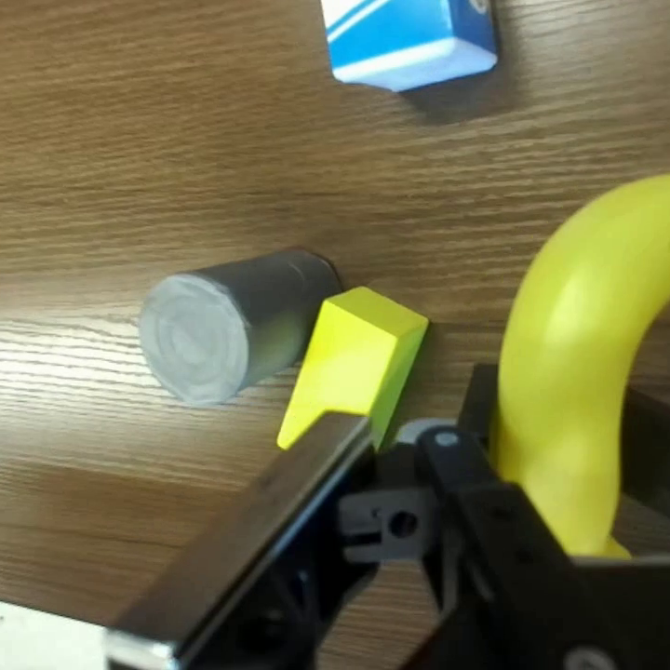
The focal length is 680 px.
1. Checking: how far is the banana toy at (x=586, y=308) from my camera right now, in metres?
0.140m
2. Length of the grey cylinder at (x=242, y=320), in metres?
0.058m
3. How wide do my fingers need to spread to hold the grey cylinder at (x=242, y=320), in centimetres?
4.0cm
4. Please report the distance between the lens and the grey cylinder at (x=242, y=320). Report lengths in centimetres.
20.9cm
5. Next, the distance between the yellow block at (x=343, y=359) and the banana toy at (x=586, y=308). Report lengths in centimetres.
11.4cm
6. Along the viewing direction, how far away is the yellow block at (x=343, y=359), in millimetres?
235mm
